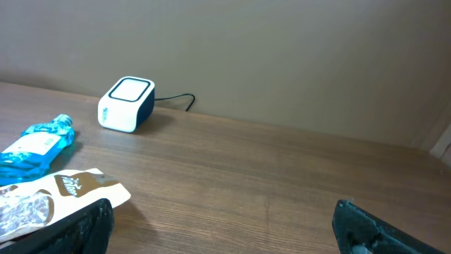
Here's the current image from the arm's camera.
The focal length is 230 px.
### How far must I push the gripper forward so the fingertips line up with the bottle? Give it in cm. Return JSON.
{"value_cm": 20.9}

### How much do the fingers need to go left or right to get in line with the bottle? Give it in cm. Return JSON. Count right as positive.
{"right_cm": -28.5}

